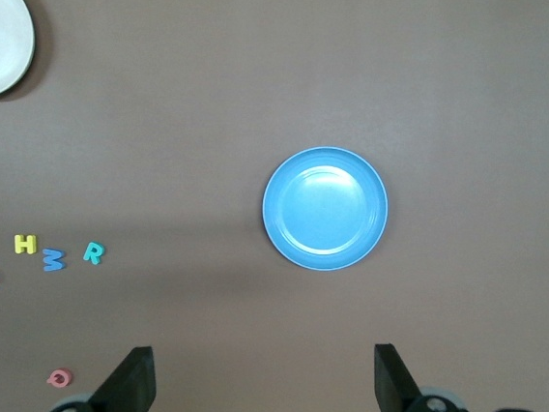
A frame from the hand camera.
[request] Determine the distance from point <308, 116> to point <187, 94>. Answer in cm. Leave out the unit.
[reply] 19.9
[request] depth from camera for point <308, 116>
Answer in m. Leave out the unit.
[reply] 0.604
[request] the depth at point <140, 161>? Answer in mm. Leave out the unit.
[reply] 624
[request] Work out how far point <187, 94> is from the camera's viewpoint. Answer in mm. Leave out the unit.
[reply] 611
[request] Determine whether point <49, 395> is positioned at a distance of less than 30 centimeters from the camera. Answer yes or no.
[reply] no
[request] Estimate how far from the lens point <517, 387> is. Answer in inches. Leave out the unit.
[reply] 24.5
